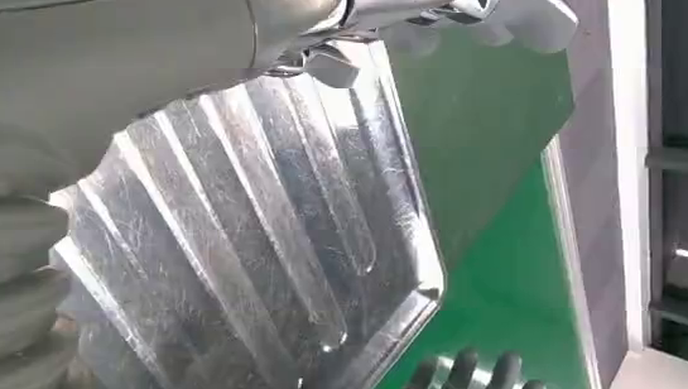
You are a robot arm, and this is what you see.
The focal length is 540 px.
Which of the scale pan at 244,267 and the spot at pixel 150,157 is at the front, depth-wise? -> spot at pixel 150,157
The spot at pixel 152,347 is how far from the camera? Answer in cm. Just the number. -> 24.0
how far away is the spot at pixel 367,368 from the camera in this shot
Answer in cm. Just the number. -> 33.6
Distance of the scale pan at 244,267 relative to the spot at pixel 150,157? Answer in cm. Just the number. -> 7.5
Judging by depth only, is the spot at pixel 243,260 nearer to the viewer than the spot at pixel 621,67? Reply YES or NO. -> YES
